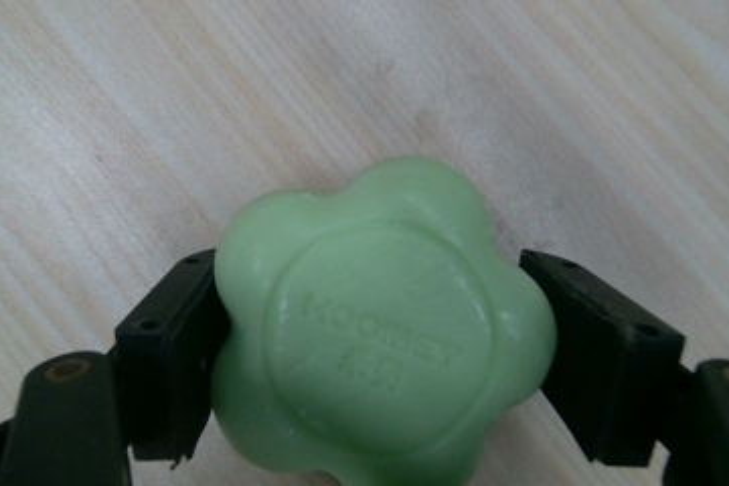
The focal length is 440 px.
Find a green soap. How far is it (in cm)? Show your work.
Pixel: (391, 343)
Edges: (233, 321), (551, 321)
Size in the image = 551 - 233 = 318 px
Physical size ≈ 5.0 cm
Distance = focal length · physical size / size in the image = 440 · 5.0 / 318 = 6.9 cm
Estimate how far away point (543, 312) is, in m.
0.070
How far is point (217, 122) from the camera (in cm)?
10.8
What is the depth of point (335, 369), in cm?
6.4
